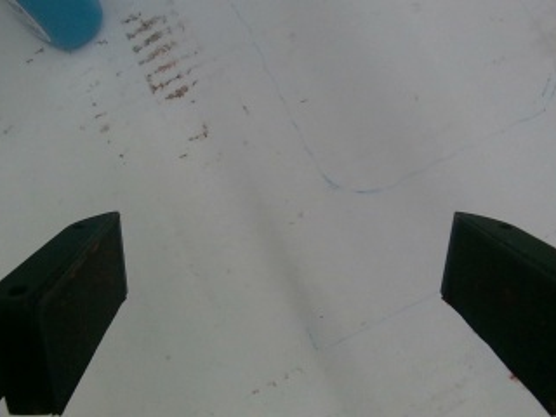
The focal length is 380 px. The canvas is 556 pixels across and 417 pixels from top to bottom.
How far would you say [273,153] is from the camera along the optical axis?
0.249 metres

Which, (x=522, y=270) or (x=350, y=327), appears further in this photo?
(x=350, y=327)

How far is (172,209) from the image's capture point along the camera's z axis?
0.241m

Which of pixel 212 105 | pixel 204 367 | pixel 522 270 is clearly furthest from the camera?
pixel 212 105

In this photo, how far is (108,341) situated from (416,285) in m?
0.195

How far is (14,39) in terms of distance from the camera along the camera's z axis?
0.252 meters

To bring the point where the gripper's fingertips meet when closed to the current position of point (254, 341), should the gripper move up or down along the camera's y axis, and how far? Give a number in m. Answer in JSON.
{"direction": "down", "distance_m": 0.076}

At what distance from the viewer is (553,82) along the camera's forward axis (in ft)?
0.874

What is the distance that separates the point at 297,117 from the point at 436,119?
92mm

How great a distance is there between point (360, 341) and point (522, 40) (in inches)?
9.05

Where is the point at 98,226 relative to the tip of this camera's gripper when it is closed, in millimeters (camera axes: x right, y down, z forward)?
(-41, -2, -30)

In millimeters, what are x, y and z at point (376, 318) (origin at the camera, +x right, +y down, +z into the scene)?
(60, 68, 238)

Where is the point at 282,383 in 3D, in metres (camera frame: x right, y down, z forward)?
(0.002, 0.106, 0.230)

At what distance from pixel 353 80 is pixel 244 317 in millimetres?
171

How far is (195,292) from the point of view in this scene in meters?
0.234

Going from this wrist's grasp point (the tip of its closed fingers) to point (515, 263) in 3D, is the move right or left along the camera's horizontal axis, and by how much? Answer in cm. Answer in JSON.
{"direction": "right", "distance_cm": 4.7}

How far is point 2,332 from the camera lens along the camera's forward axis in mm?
59

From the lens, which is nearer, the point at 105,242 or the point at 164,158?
the point at 105,242

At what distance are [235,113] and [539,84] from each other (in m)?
0.205

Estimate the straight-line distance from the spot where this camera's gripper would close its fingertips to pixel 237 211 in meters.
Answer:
0.133

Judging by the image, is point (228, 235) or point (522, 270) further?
point (228, 235)

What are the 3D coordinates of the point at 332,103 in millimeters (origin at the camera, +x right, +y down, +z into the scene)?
(36, -70, 256)

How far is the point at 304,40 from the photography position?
261 mm

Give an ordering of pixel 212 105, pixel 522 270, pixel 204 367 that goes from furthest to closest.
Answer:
pixel 212 105 → pixel 204 367 → pixel 522 270

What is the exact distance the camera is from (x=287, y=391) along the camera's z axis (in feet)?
0.753

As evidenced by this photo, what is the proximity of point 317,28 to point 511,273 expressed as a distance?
23.0 centimetres

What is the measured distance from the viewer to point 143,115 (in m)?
0.248
